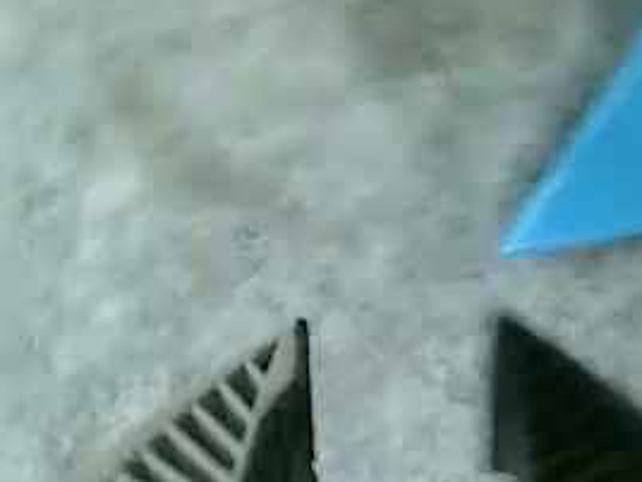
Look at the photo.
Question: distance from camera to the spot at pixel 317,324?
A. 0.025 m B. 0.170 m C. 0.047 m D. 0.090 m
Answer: B

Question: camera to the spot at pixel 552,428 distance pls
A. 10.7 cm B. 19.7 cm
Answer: A

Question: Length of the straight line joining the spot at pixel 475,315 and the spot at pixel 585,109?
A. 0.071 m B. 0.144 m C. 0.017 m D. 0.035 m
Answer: D

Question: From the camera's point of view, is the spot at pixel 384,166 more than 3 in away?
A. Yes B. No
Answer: A

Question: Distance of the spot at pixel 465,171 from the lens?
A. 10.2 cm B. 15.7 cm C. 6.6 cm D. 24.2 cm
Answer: B

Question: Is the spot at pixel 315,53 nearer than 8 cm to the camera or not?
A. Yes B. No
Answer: B

